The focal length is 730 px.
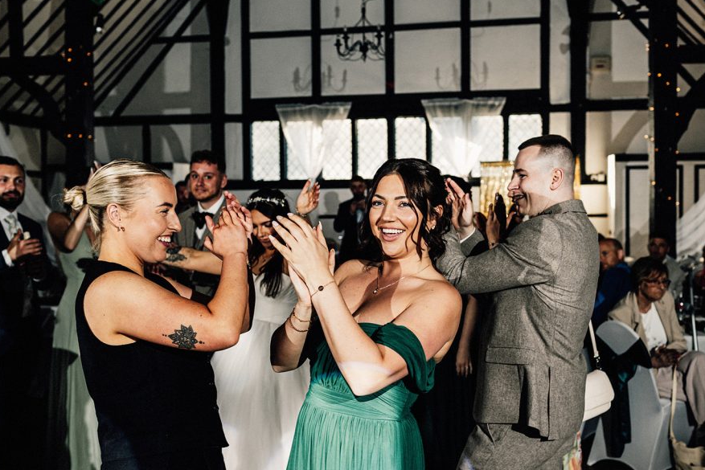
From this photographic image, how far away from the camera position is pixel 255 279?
10.2 feet

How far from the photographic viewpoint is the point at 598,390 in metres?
2.78

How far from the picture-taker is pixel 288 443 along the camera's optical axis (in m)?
3.00

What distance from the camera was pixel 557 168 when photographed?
7.58ft

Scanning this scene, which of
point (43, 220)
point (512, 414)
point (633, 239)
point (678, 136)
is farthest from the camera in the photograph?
point (633, 239)

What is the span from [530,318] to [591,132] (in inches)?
390

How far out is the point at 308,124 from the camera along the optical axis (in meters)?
12.1

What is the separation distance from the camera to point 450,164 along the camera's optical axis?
38.4ft

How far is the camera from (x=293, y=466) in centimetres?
186

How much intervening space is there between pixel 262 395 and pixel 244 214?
1.40 metres

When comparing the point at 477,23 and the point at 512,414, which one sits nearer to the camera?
the point at 512,414

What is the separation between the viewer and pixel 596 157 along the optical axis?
37.4 feet

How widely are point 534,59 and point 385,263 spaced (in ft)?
34.2

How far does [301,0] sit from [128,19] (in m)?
2.82

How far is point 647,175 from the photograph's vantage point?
11.3 metres

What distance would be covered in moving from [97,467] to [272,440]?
1.21 m

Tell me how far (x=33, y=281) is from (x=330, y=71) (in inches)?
368

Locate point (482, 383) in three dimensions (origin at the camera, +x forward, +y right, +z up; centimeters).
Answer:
(230, 41, -47)

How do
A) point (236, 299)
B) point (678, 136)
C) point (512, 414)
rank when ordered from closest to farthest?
point (236, 299)
point (512, 414)
point (678, 136)

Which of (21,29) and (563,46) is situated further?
(563,46)

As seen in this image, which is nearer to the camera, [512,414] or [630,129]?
[512,414]

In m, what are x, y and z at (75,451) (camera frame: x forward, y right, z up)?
(3.65, -1.38, -1.08)

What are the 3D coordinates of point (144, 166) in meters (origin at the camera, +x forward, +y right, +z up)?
(1.74, -0.49, 0.16)
